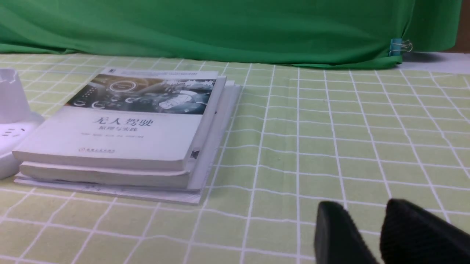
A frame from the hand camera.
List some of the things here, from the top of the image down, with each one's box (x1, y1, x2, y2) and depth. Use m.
- green cloth: [0, 0, 415, 69]; 0.622 m
- green cloth: [404, 0, 462, 52]; 0.618 m
- binder clip: [388, 38, 413, 56]; 0.616 m
- white book: [13, 68, 226, 171]; 0.417 m
- white plastic device: [0, 69, 44, 179]; 0.427 m
- white book: [20, 81, 235, 190]; 0.389 m
- white book: [14, 85, 241, 205]; 0.341 m

